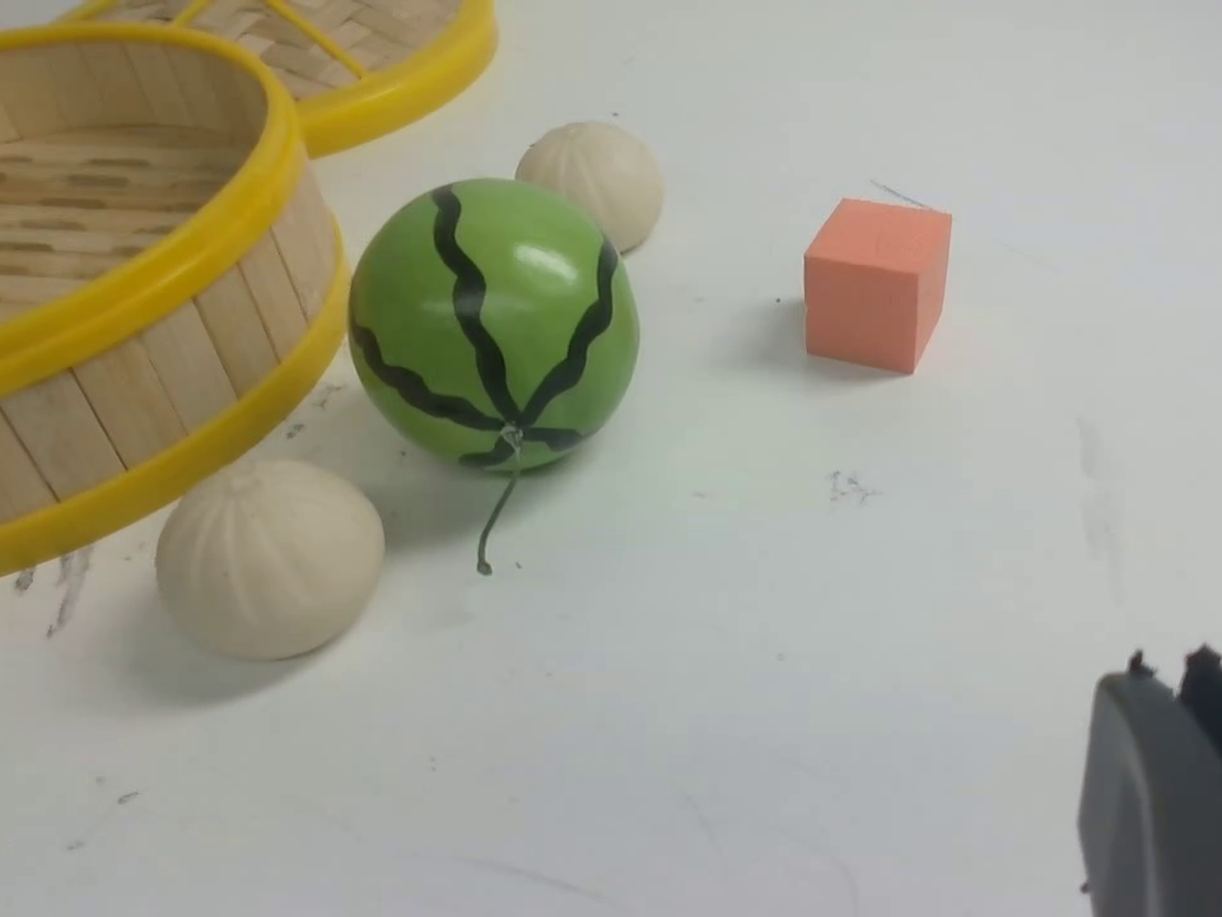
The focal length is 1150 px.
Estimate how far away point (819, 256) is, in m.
0.33
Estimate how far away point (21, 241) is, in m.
0.38
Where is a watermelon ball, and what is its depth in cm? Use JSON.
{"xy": [491, 307], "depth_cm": 27.1}
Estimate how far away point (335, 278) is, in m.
0.37
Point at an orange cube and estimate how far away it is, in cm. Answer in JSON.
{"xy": [876, 256], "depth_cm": 32.3}
